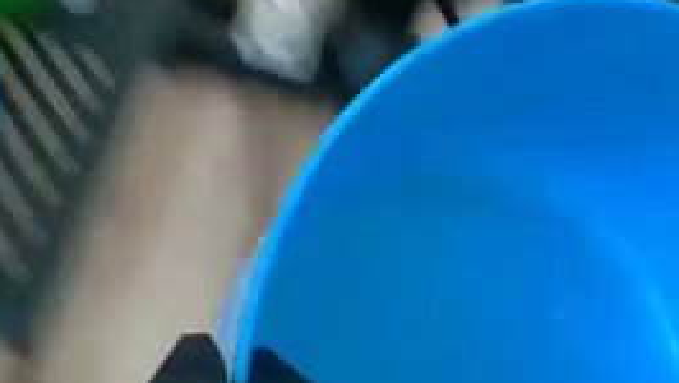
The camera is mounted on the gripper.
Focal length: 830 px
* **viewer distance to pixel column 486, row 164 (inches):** 6.2
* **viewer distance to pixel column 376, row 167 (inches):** 5.7
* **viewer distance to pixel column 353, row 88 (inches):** 22.0
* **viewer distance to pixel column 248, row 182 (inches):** 19.4
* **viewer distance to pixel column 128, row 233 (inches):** 17.3
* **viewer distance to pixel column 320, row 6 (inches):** 22.4
